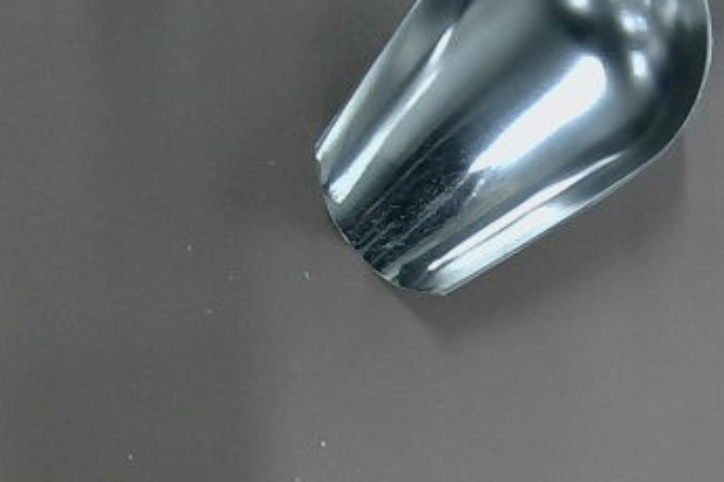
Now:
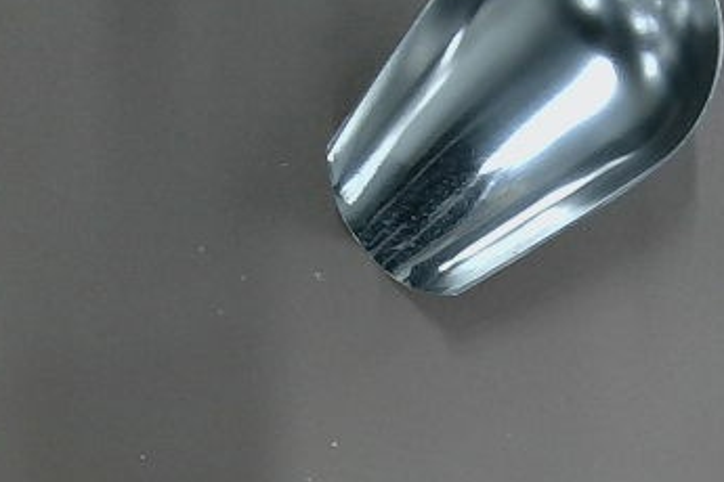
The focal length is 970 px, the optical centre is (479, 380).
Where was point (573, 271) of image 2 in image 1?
[562, 270]
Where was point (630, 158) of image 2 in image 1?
[619, 157]
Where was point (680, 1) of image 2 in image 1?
[669, 0]
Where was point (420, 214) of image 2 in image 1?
[409, 213]
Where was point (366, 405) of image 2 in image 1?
[354, 404]
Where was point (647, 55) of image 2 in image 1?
[636, 54]
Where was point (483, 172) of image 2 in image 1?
[472, 171]
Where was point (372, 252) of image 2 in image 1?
[361, 251]
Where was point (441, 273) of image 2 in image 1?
[430, 272]
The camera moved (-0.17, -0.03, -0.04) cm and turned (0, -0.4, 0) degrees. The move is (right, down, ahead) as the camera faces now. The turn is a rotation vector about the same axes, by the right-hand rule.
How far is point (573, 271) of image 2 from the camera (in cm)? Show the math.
In image 1: (562, 270)
Lens distortion: small
Corrected for the turn = (562, 270) rotated by (0, 0.4, 0) degrees = (569, 270)
Parallax in x = 569 - 573 = -4 px, too small to triangulate
Depth by eye ~ 36.5 cm
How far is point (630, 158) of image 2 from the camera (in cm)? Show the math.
In image 1: (619, 157)
Lens distortion: small
Corrected for the turn = (619, 157) rotated by (0, 0.4, 0) degrees = (626, 157)
Parallax in x = 626 - 630 = -4 px, too small to triangulate
Depth by eye ~ 33.7 cm
